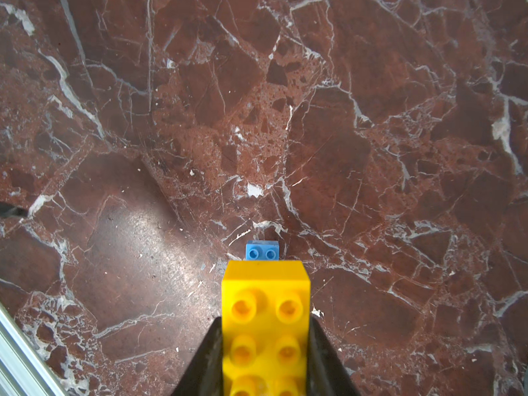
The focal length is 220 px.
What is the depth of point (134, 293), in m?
0.28
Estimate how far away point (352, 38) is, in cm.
26.0
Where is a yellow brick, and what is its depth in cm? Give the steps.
Position in the image: (265, 287)
Endpoints: (222, 328), (308, 328)
Apparent size = 308 - 222 = 86 px
True size ~ 3.1 cm
Depth = focal length * true size / apparent size = 220 * 3.1 / 86 = 7.9 cm
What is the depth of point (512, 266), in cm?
26.4
